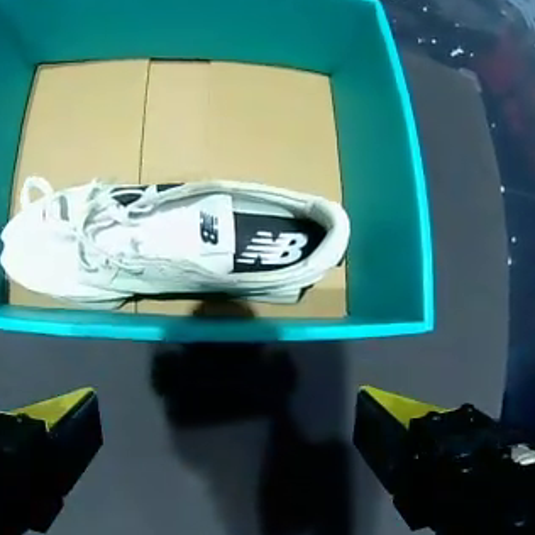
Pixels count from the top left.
### To put a marker next to the tongue on the side farthest from the white sneaker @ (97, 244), should it go on the right or left of the tongue in the photo?
Right

### Suppose a sheet of paper hides the photo's right half. Would most of the teal shoebox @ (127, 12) be hidden?
No

### If the robot must leave behind whichever item appears nearer the top of the photo, which of the tongue or the teal shoebox does it take?
The tongue

### Drawing a vertical divider line midway between the white sneaker and the tongue, which side of it is the white sneaker on, left or right?
Left

